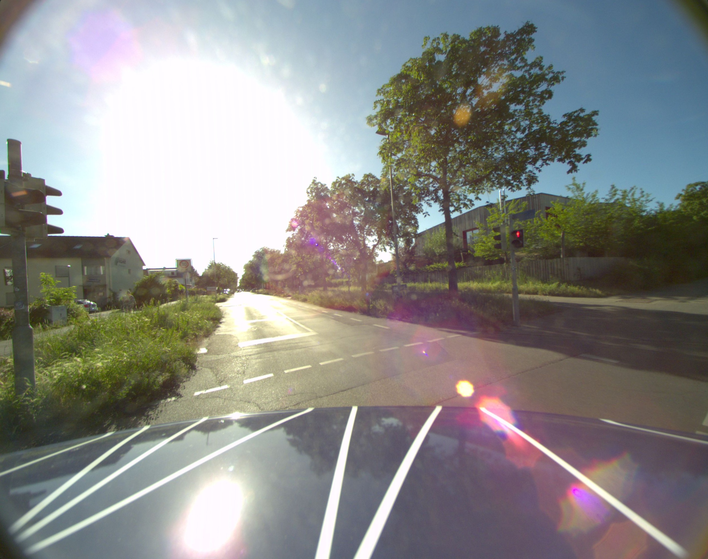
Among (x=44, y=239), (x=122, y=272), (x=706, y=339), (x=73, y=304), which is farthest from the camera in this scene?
(x=122, y=272)

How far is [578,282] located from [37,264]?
163 ft

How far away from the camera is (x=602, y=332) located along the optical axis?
21.7 ft

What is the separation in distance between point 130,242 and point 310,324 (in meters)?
39.2

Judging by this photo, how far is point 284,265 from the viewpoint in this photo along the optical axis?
41.5 m

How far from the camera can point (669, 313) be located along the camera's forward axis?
8.26 metres

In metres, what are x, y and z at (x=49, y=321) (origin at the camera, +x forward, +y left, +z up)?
(11.68, 14.38, -1.86)

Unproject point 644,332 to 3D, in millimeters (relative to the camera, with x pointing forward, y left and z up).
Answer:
(6348, -7385, -1278)

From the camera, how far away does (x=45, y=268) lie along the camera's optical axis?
90.3ft

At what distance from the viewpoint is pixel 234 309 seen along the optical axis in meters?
19.4

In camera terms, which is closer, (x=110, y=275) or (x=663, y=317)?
(x=663, y=317)

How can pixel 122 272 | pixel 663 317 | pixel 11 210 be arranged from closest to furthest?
pixel 11 210, pixel 663 317, pixel 122 272

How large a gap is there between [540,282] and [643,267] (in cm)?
552

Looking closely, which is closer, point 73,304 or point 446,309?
point 446,309

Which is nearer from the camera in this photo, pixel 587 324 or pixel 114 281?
pixel 587 324

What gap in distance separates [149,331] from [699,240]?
4310 cm

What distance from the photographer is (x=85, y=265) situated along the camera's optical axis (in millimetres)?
28855

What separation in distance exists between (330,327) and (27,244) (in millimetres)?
7449

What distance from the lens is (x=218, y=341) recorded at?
8.19 m

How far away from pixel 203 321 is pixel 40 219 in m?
6.86

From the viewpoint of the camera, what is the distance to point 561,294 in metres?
13.3

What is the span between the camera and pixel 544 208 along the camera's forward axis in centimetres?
2208

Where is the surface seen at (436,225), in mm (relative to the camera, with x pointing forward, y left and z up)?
(32885, -10667, 7439)
